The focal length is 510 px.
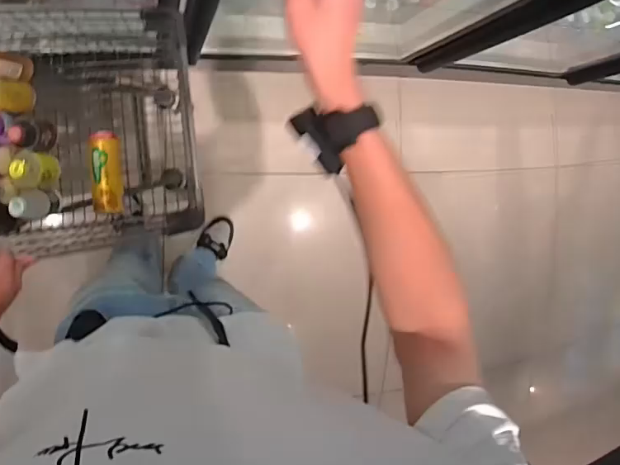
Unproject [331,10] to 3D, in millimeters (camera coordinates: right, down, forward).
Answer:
(26, -191, 420)

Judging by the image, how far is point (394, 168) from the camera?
439 millimetres

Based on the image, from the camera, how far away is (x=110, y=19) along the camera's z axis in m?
1.352

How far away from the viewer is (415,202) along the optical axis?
1.431ft

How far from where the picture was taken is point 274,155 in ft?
4.953

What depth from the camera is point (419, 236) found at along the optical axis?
430mm

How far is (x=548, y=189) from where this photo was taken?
6.117 ft

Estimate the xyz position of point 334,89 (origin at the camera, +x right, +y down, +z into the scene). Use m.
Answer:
(0.024, -0.123, 0.435)

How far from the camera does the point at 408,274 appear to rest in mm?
433

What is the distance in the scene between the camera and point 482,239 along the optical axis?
1.818 metres

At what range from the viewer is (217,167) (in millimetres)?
1505
